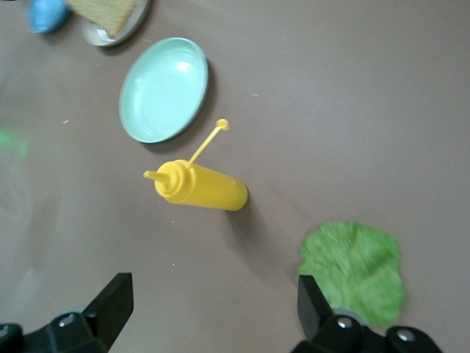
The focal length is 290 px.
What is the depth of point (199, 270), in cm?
42.8
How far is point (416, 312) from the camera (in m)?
0.295
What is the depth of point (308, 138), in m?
0.386
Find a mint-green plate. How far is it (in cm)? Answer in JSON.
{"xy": [165, 82], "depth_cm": 53.1}
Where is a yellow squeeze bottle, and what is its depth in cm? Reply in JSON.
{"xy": [185, 183], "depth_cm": 28.8}
